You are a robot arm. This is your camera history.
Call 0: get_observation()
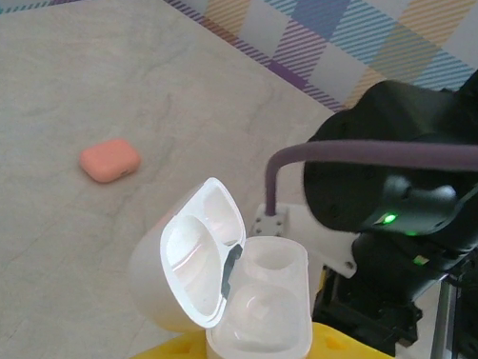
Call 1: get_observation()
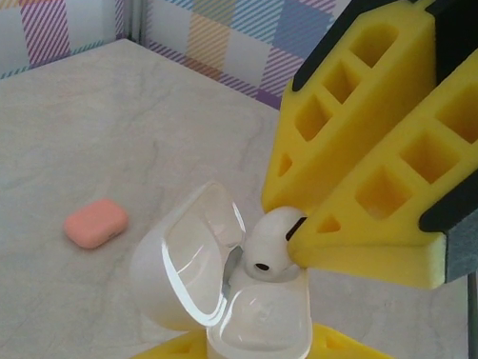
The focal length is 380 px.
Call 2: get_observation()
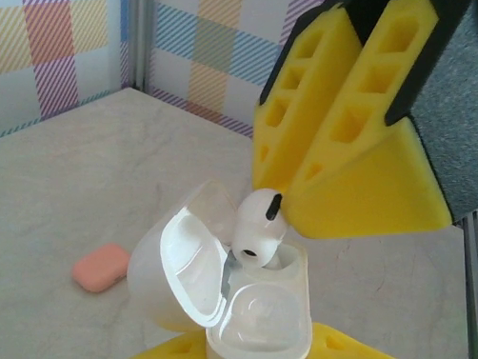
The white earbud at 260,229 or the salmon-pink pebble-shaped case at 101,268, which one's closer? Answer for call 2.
the white earbud
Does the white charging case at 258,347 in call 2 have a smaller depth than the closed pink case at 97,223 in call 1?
yes
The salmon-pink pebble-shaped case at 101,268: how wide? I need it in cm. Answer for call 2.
around 5.8 cm
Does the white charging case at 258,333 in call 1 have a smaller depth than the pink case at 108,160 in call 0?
yes
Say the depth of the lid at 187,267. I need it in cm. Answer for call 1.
around 7.6 cm
